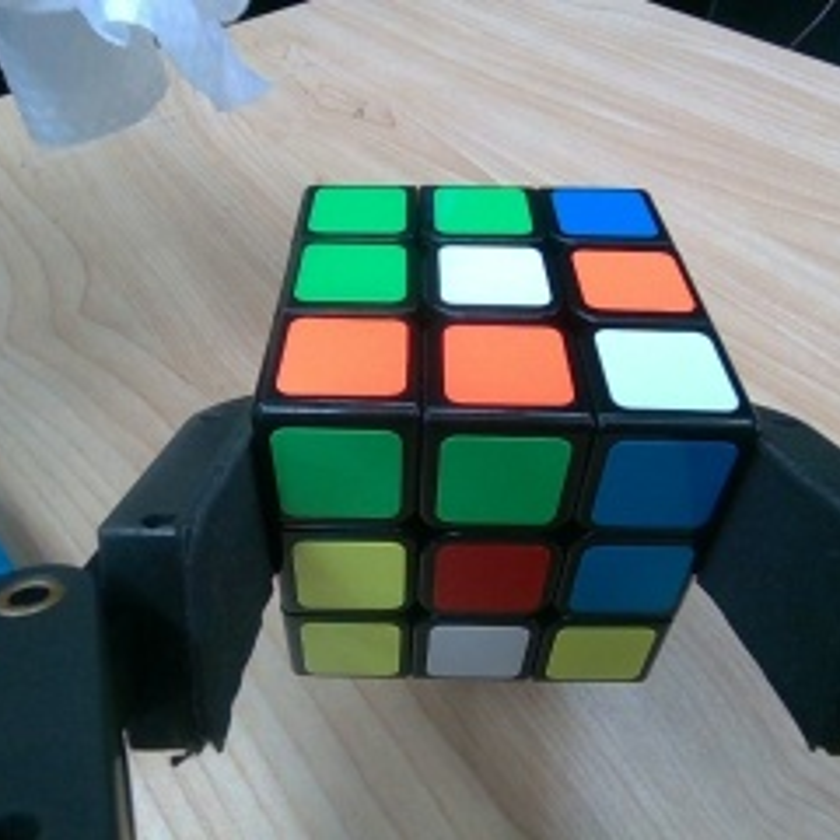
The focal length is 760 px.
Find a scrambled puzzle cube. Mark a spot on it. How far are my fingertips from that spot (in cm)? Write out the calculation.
Where the fingertips would meet: pixel (471, 478), depth ≈ 11.2 cm
Scrambled puzzle cube: pixel (502, 411), depth ≈ 7.4 cm
Forward = object depth - fingertip depth = 7.4 - 11.2 = -3.8 cm
Right of the fingertips ≈ 0.0 cm
Down from the fingertips ≈ -0.9 cm
Distance = √(forward² + right² + down²) = √((-3.8)² + 0.0² + (-0.9)²) = 3.9 cm
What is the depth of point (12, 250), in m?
0.289
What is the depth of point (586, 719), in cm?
16.0
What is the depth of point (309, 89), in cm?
37.2
